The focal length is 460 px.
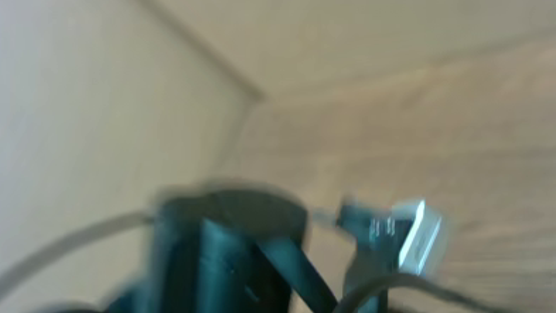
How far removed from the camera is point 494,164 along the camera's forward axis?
491 millimetres

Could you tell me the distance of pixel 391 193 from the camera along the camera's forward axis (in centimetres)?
59.3

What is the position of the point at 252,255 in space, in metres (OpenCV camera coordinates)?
(-0.011, 0.043, 0.199)

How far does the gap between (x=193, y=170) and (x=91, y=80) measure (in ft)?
0.86

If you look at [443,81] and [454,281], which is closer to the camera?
[454,281]

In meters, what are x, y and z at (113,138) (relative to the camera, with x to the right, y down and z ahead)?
(-0.309, -0.033, 0.919)

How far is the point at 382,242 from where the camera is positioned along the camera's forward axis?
0.28m

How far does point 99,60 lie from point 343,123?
478mm

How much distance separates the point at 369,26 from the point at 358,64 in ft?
0.33

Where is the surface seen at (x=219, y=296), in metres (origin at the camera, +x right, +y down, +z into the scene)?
(-0.025, 0.062, 0.203)

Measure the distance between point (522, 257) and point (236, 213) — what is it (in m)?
0.32

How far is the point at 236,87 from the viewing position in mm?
1037

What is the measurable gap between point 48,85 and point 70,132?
8.6cm

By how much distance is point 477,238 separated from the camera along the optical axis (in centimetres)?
45.8

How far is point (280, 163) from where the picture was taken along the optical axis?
2.799 feet

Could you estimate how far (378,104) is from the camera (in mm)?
722

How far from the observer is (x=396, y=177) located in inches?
23.64

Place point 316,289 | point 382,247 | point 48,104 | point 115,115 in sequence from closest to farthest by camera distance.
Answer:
point 316,289
point 382,247
point 48,104
point 115,115

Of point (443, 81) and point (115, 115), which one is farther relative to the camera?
point (115, 115)

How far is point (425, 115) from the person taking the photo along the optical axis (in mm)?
622

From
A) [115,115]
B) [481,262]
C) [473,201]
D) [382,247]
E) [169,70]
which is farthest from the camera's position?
[169,70]

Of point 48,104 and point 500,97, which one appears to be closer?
point 500,97

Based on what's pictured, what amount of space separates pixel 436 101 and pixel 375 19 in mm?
145
